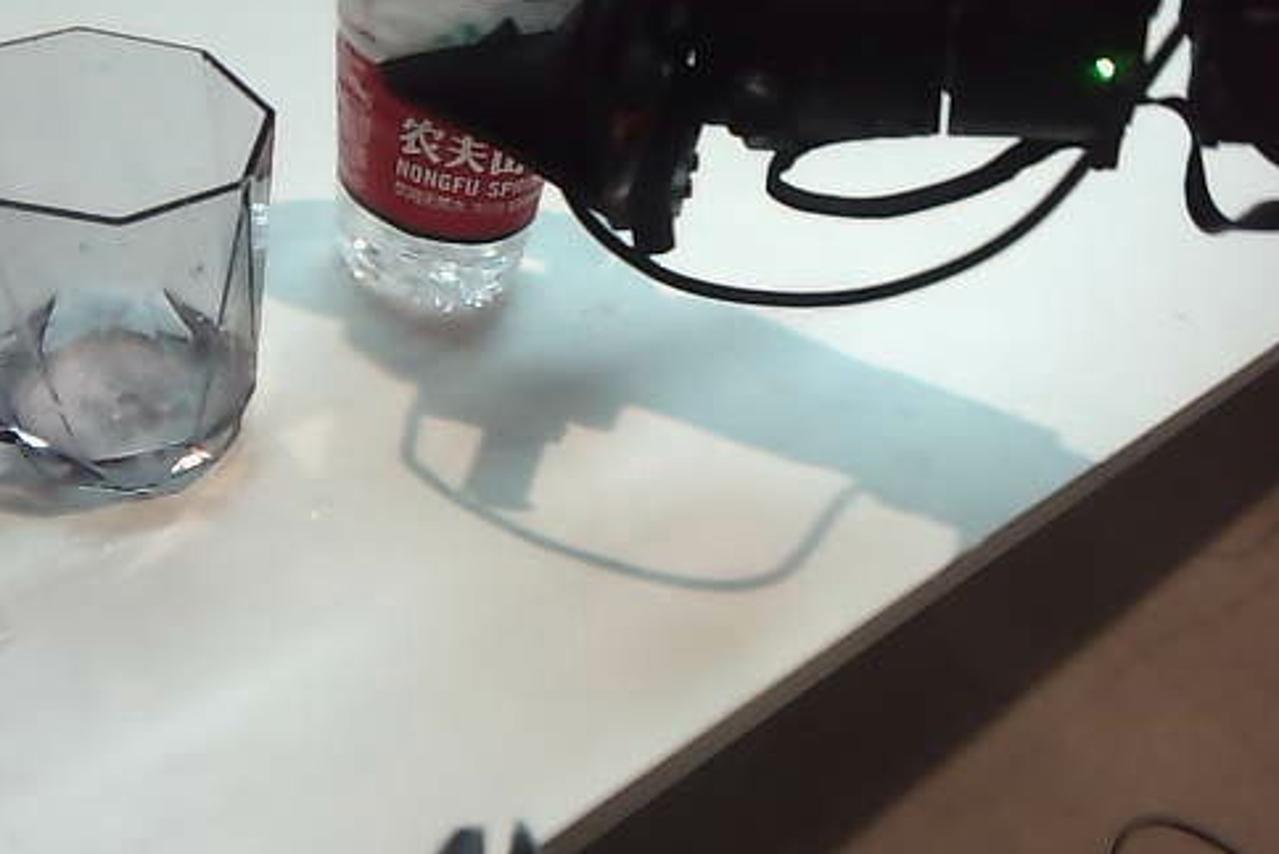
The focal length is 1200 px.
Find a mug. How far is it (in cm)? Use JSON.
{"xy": [85, 167], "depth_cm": 32.6}
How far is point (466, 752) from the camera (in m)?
0.302
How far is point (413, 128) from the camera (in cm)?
34.5
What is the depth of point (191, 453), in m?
0.340
